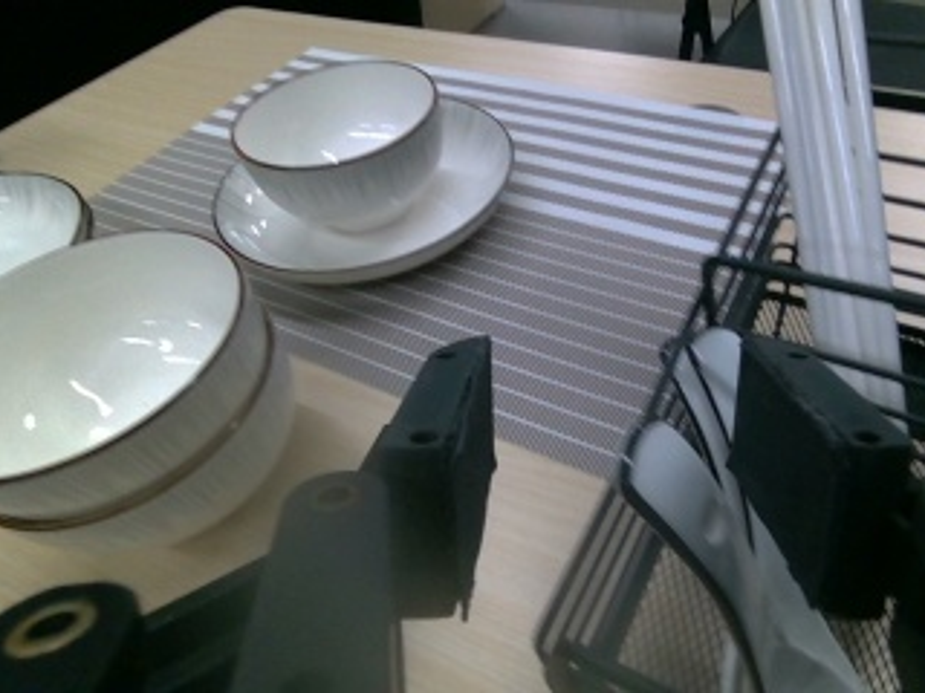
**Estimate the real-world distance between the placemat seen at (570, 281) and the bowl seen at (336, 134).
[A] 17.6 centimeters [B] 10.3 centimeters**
A

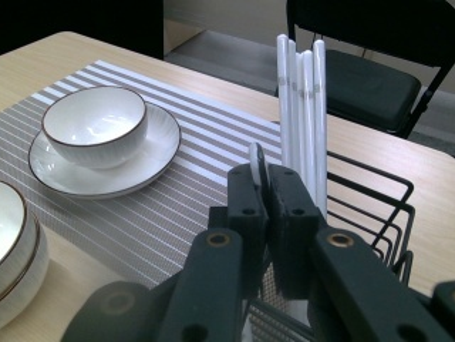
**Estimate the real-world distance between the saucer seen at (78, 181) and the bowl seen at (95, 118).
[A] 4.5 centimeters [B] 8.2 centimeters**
B

